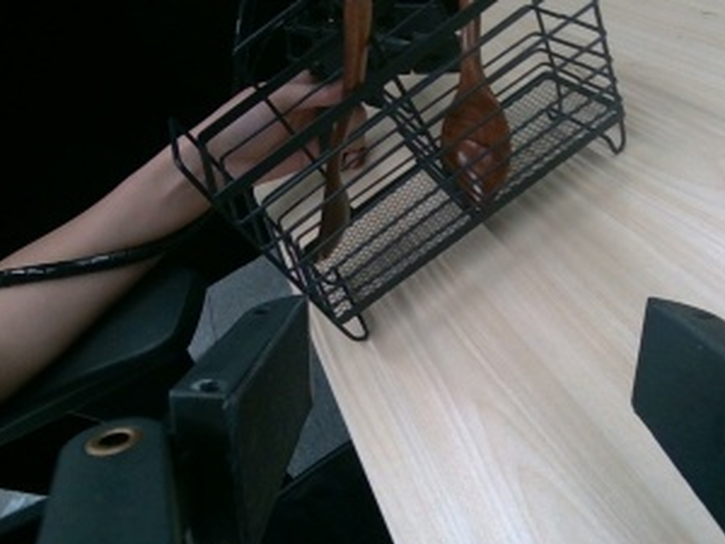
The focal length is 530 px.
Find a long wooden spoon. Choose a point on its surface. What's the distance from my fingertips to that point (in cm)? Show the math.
Where the fingertips would meet: pixel (463, 320), depth ≈ 11.2 cm
Long wooden spoon: pixel (474, 129), depth ≈ 28.4 cm
Ahead = object depth − fingertip depth = 28.4 − 11.2 = 17.2 cm
Right of the fingertips ≈ 2.0 cm
Down from the fingertips ≈ -9.3 cm
Straight-line distance = √(ahead² + right² + down²) = √(17.2² + 2.0² + (-9.3)²) = 19.7 cm
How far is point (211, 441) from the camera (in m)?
0.068
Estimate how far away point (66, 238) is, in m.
0.385
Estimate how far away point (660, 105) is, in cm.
32.2
